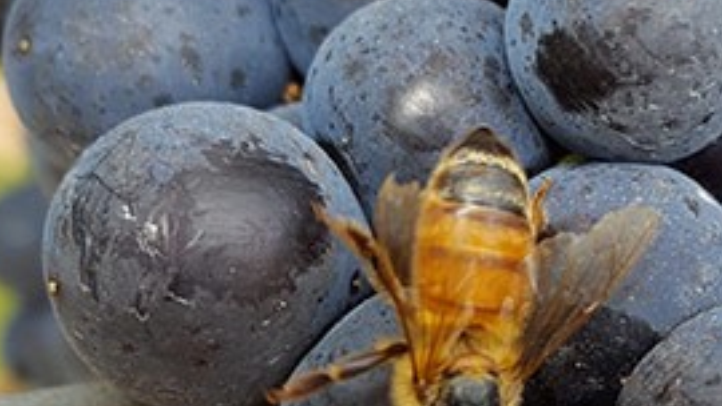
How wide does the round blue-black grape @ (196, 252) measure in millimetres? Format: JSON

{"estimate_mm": 13}

